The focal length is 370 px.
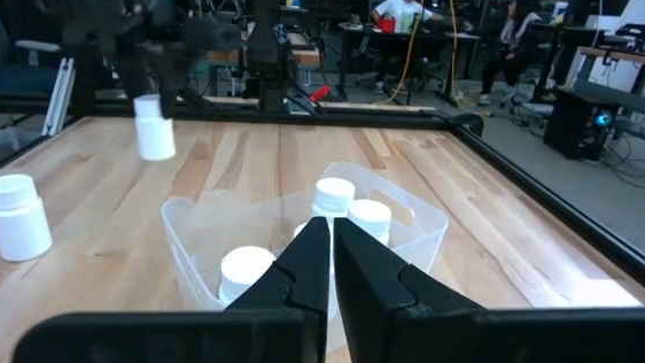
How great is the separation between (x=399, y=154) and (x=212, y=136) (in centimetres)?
33.0

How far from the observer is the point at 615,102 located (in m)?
3.088

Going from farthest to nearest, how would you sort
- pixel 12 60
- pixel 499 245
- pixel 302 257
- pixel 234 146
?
pixel 12 60
pixel 234 146
pixel 499 245
pixel 302 257

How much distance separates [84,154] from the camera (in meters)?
0.545

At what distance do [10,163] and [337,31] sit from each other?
3879 mm

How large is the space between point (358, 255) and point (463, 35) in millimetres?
4323

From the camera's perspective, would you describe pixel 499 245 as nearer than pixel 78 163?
Yes

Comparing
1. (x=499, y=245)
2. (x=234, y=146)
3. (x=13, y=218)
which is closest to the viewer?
(x=13, y=218)

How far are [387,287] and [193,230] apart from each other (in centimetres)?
30.0

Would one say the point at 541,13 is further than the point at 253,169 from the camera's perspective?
Yes

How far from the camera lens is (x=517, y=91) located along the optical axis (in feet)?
14.600

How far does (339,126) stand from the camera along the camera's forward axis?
754 mm

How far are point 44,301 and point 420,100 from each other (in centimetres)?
426.6

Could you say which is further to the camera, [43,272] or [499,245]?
[499,245]

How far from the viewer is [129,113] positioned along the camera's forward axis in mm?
710

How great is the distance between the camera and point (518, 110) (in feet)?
13.626

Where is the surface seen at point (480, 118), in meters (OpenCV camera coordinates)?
(0.332, -0.132, 0.804)

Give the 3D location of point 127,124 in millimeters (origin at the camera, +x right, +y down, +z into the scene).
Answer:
(-361, -105, 673)

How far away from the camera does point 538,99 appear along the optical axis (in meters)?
4.120

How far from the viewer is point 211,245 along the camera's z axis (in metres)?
0.358

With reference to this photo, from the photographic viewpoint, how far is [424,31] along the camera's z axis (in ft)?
12.524

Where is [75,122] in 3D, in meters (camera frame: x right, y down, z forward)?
(-0.458, -0.109, 0.665)

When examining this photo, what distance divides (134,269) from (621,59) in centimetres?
409.3
